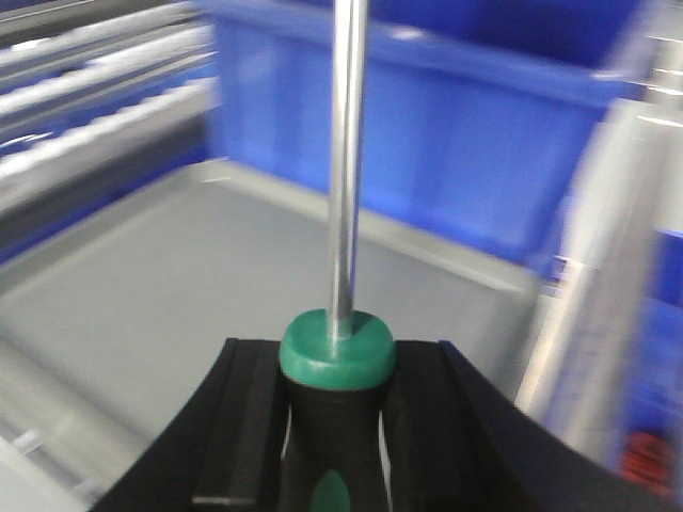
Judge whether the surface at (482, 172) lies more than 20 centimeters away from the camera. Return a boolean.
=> True
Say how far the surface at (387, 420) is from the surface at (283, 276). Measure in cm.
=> 31.0 centimeters
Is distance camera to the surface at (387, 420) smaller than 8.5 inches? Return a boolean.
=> True
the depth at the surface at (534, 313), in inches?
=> 14.9 inches
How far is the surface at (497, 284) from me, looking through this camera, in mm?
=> 403 millimeters
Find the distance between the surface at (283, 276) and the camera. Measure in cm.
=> 40.9 centimeters
